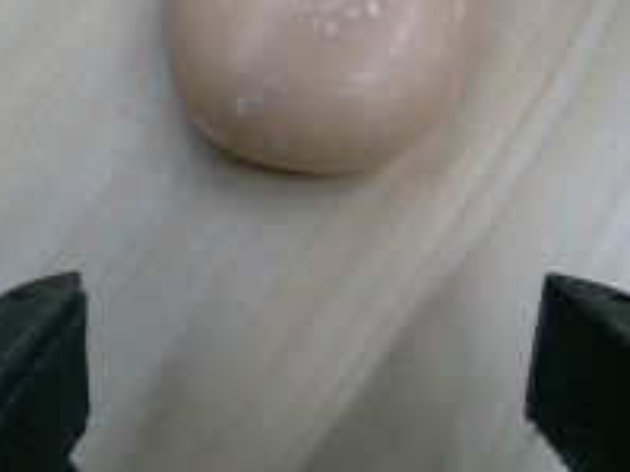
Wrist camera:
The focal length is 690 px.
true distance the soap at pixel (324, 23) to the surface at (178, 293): 5.4 cm
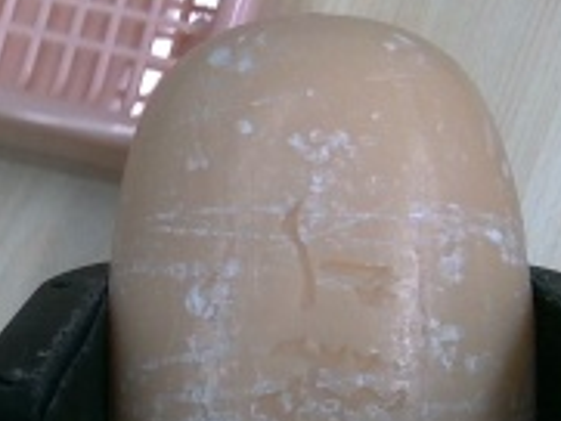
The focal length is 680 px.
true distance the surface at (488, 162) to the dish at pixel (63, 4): 12.5 cm
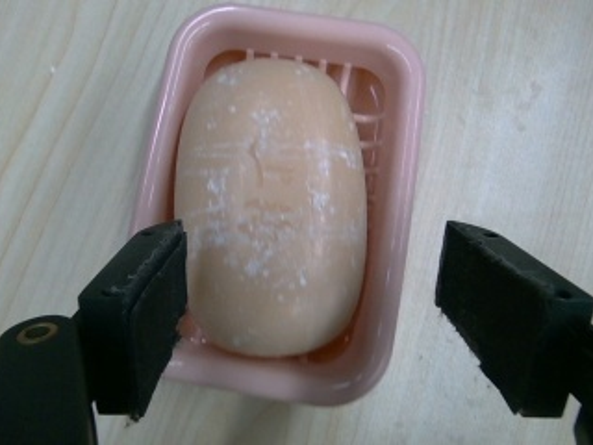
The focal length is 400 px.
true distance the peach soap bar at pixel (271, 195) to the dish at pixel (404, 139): 4.9 cm
